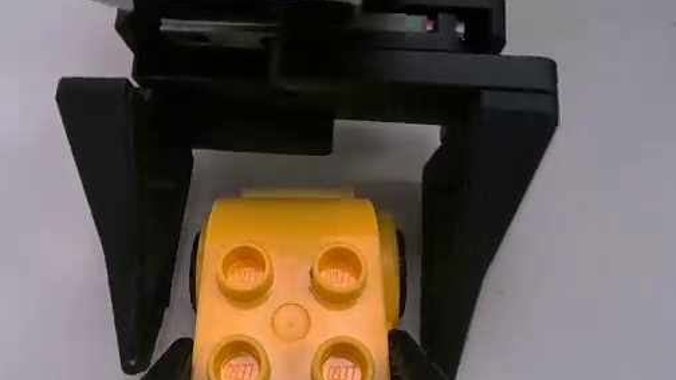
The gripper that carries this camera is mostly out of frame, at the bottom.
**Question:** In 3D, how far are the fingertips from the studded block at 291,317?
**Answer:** 1.3 centimetres

